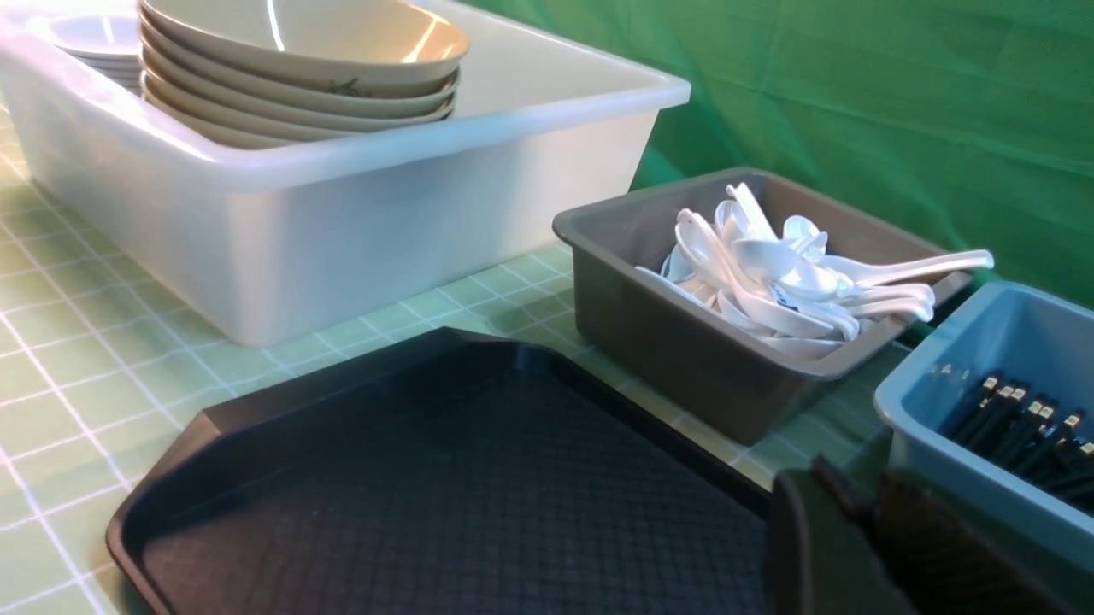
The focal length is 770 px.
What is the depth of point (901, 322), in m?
0.504
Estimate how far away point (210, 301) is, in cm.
49.7
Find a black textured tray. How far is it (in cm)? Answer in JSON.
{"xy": [444, 496], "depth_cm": 42.2}
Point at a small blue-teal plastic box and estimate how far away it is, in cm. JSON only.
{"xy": [965, 461], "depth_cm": 40.3}
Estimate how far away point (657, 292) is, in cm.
48.4
